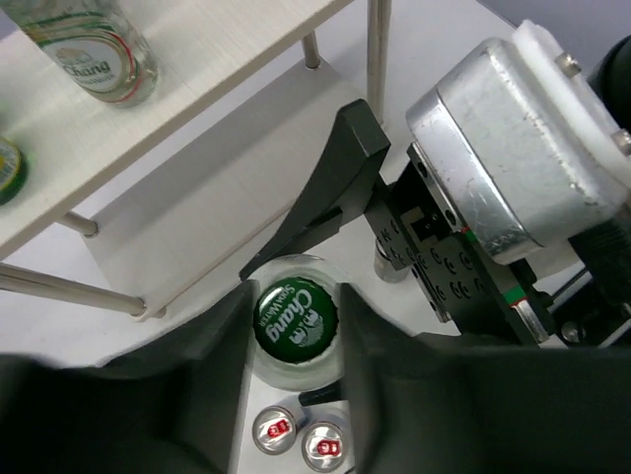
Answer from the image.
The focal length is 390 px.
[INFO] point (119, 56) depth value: 27.7 cm.
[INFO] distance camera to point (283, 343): 12.4 cm.
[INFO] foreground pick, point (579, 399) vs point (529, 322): Point (579, 399).
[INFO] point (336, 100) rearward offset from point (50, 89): 29.3 cm.
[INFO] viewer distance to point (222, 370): 9.4 cm.
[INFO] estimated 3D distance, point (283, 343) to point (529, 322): 8.2 cm.
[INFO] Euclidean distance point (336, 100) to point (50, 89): 41.4 cm.
